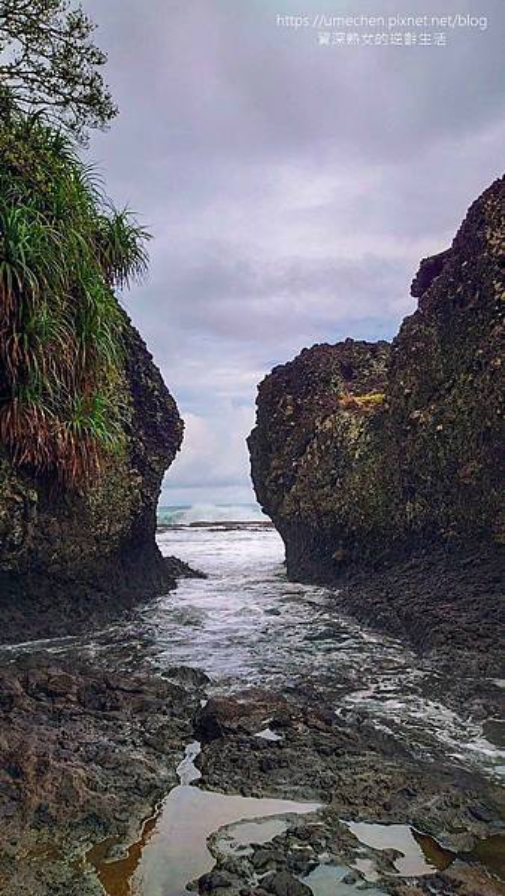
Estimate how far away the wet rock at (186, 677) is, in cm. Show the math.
Edge pixels: (165, 670), (210, 682)
Actual size ≈ 37.7 cm
Apparent size = √((210 − 165)² + (682 − 670)²) = 47 px
Focal length ≈ 680 px
Depth = focal length × actual size ÷ apparent size = 680 × 37.7 ÷ 47 = 545.4 cm
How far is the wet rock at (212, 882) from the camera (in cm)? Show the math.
Edge pixels: (198, 883), (231, 883)
Actual size ≈ 12.6 cm
Apparent size = 231 − 198 = 33 px
Depth = focal length × actual size ÷ apparent size = 680 × 12.6 ÷ 33 = 259.6 cm
